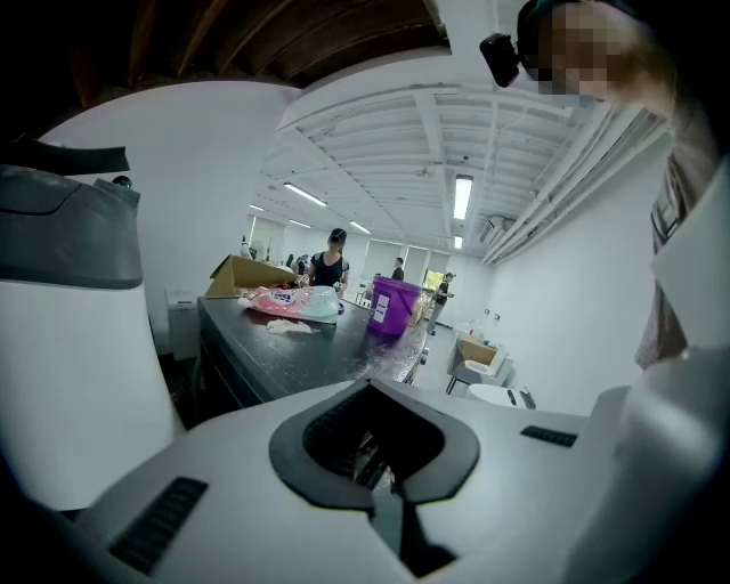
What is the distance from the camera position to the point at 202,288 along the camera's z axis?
104.3cm

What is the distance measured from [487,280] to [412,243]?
7.434 ft

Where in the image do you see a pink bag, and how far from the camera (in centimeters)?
(286, 300), 43.9 centimeters

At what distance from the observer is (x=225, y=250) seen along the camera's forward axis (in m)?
1.140

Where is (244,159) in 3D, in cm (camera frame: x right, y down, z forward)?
(-92.1, -105.8, 97.3)

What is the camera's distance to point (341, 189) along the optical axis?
332.5 cm

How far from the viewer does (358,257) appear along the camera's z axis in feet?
14.581

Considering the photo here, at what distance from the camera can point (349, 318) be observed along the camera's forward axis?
57.8 cm

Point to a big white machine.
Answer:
[69, 366]

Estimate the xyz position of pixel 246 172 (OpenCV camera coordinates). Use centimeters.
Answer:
(-92.7, -97.7, 104.9)

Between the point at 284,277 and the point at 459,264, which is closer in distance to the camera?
the point at 284,277

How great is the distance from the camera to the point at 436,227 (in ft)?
12.546

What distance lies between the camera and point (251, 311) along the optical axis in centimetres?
40.1

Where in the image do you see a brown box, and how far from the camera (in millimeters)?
(242, 275), 859 millimeters

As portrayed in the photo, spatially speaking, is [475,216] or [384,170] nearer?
[384,170]

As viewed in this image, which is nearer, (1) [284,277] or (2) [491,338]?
(1) [284,277]

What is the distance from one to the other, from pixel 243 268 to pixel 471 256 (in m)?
4.903

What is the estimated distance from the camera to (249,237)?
157.45 inches

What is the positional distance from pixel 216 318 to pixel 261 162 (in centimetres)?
152.4

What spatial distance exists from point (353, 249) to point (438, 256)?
2211 millimetres

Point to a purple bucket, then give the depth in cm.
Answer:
[390, 307], 51.0 cm
